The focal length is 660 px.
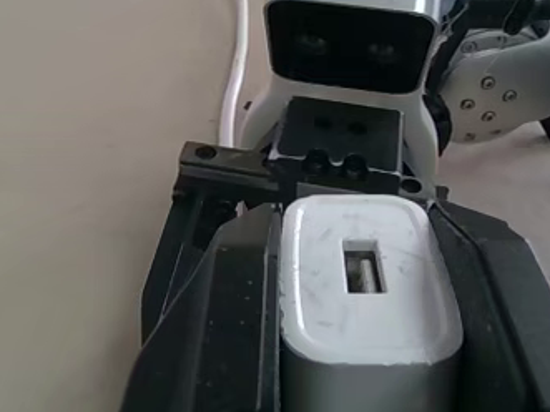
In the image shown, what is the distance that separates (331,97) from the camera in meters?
0.184

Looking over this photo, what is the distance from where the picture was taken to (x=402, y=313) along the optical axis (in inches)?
3.06

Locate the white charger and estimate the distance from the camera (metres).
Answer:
(366, 309), 0.078 metres

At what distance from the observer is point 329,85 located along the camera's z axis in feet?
0.586

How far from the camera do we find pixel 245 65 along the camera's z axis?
37.1 centimetres

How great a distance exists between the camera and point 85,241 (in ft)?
0.789

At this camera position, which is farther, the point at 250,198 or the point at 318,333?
the point at 250,198

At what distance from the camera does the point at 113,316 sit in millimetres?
213

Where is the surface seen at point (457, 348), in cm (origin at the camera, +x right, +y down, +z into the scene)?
(2.1, 1.6, 7.4)

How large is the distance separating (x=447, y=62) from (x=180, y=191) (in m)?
0.115

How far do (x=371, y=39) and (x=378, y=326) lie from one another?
0.096m

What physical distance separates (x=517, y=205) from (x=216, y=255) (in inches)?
9.03

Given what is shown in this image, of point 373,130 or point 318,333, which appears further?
point 373,130

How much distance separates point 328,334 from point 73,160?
0.230m

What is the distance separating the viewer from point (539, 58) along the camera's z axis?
0.247m

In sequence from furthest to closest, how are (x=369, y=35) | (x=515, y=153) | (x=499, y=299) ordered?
(x=515, y=153), (x=369, y=35), (x=499, y=299)

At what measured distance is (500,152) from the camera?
31.5cm

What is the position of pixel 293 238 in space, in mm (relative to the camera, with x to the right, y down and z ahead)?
(3, 4, 90)
